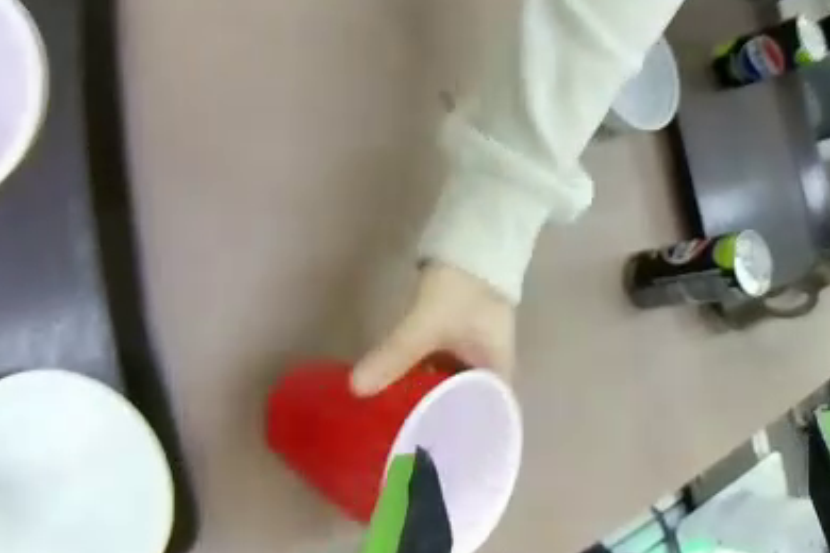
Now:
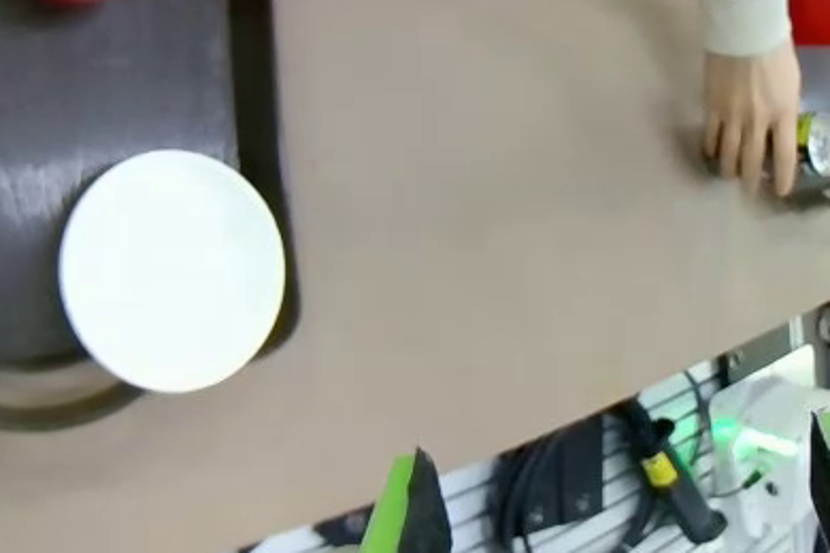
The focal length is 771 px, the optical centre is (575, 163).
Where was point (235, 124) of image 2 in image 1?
[111, 323]
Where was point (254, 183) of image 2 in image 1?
[129, 393]
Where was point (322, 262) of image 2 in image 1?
[222, 463]
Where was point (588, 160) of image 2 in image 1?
hidden
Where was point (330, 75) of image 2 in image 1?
[208, 264]
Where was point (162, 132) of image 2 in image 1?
[34, 343]
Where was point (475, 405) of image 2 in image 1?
out of view
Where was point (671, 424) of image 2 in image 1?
out of view
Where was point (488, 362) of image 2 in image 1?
hidden
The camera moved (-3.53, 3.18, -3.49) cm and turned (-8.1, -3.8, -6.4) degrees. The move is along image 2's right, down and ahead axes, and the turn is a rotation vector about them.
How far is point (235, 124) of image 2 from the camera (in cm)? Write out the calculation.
Match in image 1: (111, 323)
Lens distortion: too large to triangulate
Estimated depth: about 41.4 cm
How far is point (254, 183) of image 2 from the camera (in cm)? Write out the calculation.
Match in image 1: (129, 393)
Lens distortion: too large to triangulate
Estimated depth: about 42.2 cm
